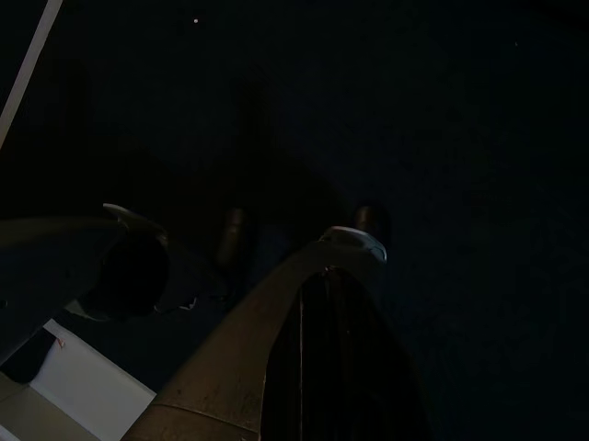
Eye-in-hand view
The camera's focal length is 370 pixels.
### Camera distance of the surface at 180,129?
733 millimeters

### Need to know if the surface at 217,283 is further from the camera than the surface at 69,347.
No

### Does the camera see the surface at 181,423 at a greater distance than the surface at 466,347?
No

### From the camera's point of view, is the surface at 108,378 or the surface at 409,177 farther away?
The surface at 108,378

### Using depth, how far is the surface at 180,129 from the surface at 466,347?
654 millimeters

